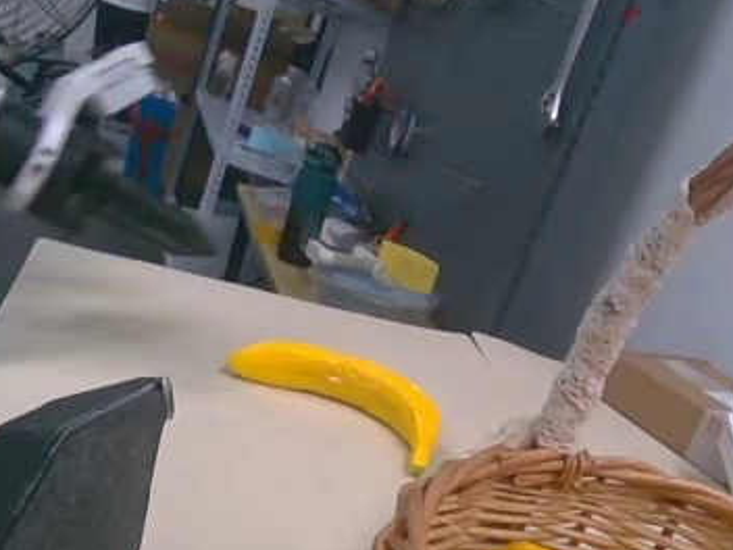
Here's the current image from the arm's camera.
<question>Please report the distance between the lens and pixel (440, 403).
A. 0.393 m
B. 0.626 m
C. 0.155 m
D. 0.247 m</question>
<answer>B</answer>
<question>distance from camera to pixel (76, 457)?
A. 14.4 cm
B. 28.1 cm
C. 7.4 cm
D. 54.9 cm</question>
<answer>C</answer>
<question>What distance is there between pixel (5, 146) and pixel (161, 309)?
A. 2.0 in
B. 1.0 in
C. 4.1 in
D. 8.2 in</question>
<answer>D</answer>
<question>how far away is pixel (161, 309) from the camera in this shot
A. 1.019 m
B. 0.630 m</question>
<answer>B</answer>
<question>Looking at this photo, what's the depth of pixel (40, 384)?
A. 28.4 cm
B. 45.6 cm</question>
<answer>B</answer>
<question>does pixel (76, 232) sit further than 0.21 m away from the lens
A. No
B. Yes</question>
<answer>B</answer>
